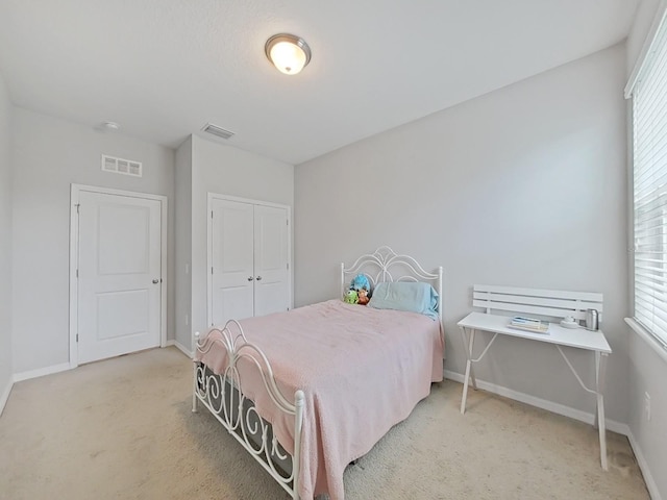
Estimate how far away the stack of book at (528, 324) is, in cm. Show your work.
Endpoints: (509, 321), (548, 328)
Physical size: about 29.2 cm
Size in pixels = sqrt((548 - 509)^2 + (328 - 321)^2) = 40 px
Focal length: about 270 px
Depth = focal length * physical size / size in pixels = 270 * 29.2 / 40 = 197.1 cm
